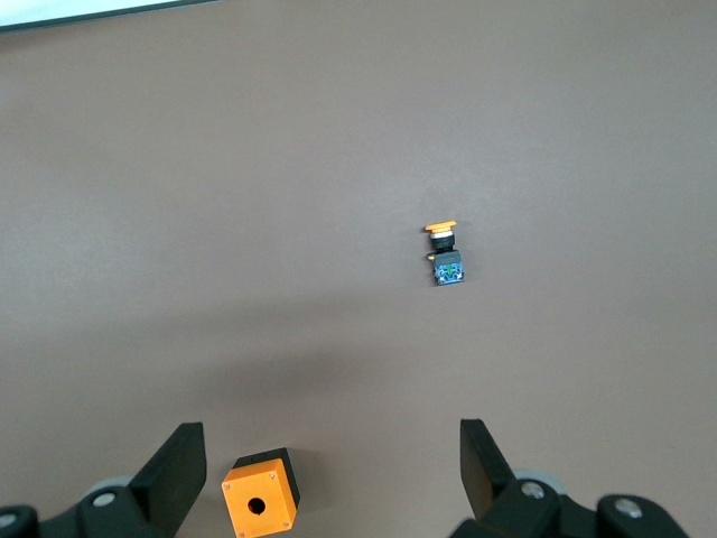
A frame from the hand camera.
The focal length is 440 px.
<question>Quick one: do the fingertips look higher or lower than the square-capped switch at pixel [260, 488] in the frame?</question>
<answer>Higher.</answer>
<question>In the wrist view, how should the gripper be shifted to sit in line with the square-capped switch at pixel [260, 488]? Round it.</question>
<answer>0.11 metres to the left, 0.25 metres down.</answer>
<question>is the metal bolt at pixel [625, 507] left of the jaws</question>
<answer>No.</answer>
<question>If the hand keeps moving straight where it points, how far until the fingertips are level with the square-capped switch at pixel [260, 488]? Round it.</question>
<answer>About 0.34 metres.</answer>
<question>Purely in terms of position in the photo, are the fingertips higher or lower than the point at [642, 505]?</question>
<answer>Higher.</answer>
